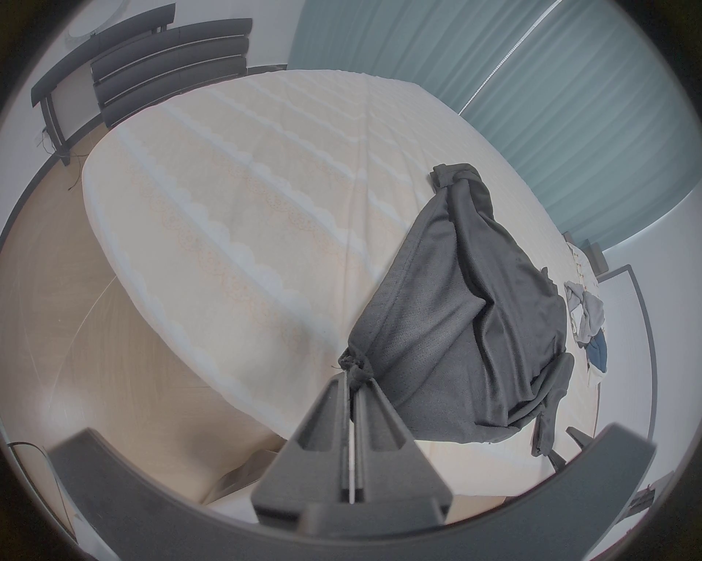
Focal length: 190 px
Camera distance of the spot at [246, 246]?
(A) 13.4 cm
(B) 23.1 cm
A
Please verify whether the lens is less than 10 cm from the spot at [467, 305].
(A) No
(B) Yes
A
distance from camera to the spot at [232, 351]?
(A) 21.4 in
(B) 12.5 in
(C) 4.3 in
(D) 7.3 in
C
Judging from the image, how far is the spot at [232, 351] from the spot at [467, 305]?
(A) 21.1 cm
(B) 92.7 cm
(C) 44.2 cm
A
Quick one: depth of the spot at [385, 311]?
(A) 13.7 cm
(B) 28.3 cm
A
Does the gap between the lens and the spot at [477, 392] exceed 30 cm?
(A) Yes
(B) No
B
